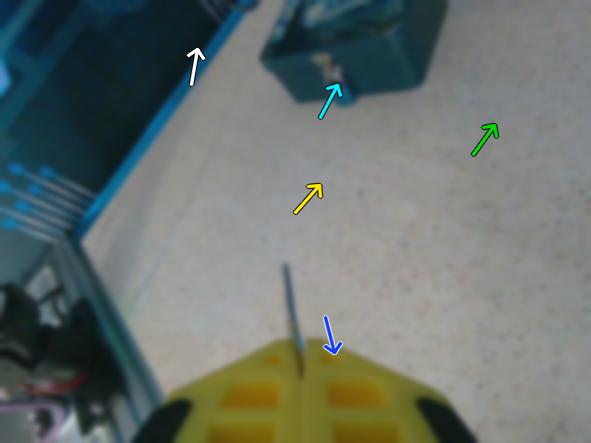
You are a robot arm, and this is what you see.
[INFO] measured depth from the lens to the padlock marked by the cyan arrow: 388 mm
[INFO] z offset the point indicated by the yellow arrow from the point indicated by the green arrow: 79 mm
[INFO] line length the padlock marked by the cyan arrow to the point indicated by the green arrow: 164 mm
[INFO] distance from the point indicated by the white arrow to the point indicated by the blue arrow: 770 mm
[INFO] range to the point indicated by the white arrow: 718 mm
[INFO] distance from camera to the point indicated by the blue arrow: 83 mm
